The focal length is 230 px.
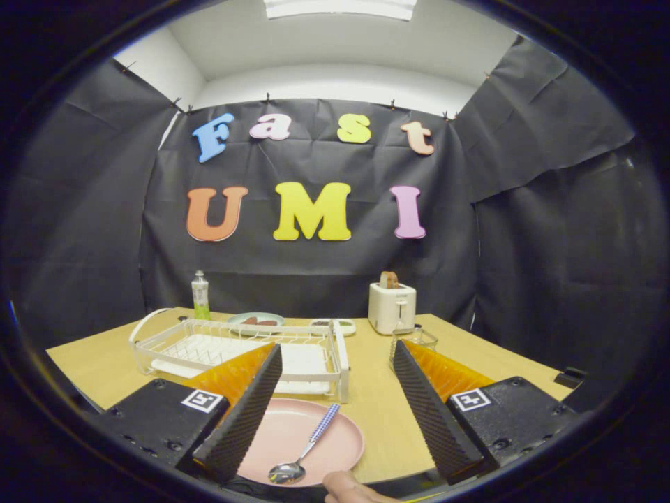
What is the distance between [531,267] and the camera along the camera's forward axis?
2.067ft

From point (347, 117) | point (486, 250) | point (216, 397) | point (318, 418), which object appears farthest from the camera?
point (347, 117)

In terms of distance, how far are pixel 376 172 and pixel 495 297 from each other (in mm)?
931

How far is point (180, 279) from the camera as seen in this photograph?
0.894 m

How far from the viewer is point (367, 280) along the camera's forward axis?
1.003m

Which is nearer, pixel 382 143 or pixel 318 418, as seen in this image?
pixel 318 418

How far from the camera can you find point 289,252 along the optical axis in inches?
38.65

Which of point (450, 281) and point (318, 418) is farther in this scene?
point (450, 281)

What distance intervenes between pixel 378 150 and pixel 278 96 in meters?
0.799

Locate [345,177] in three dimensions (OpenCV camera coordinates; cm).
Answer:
(5.2, -42.1, 105.6)

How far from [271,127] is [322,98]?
41.4cm

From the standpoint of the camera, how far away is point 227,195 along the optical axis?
972mm

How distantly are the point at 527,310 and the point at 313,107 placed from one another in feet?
5.301

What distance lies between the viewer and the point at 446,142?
1.124 meters

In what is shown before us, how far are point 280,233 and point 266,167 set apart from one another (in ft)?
1.315

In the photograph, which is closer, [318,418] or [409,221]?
[318,418]

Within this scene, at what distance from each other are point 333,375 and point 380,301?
0.415 meters

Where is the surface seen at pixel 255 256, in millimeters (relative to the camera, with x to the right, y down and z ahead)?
(-353, 22, 961)

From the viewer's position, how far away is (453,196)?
108.1 cm

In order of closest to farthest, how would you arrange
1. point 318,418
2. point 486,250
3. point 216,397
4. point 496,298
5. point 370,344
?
point 216,397 → point 318,418 → point 370,344 → point 496,298 → point 486,250

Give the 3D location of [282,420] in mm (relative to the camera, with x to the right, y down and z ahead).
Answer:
(-76, 270, 218)

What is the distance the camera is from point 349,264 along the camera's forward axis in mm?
1003

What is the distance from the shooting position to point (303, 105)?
42.21 inches
